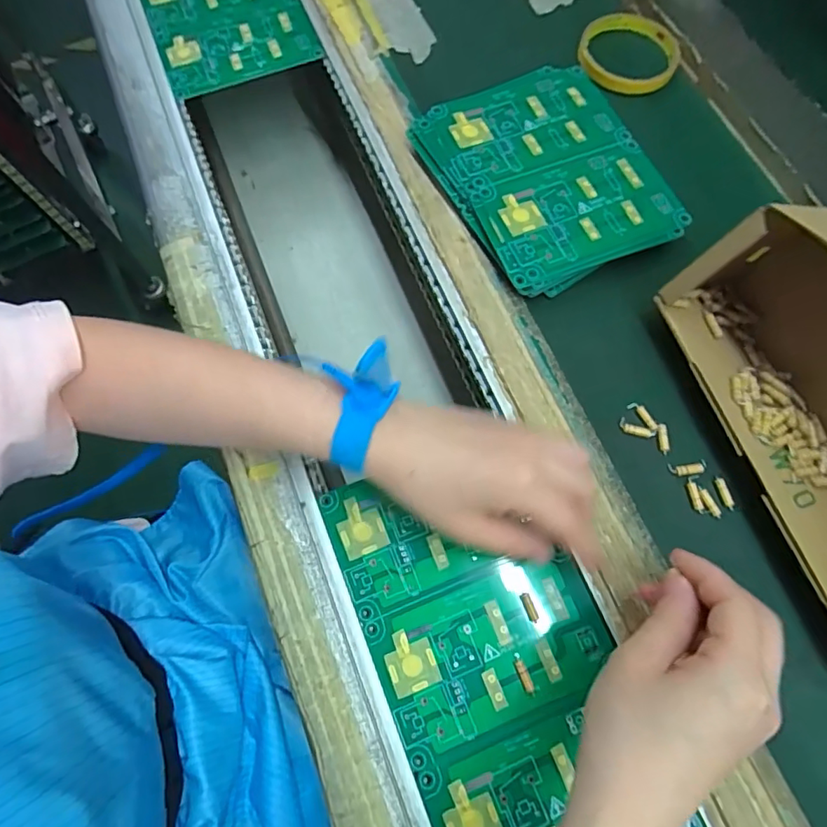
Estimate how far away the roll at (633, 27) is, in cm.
45.1
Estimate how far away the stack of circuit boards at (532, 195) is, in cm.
39.5
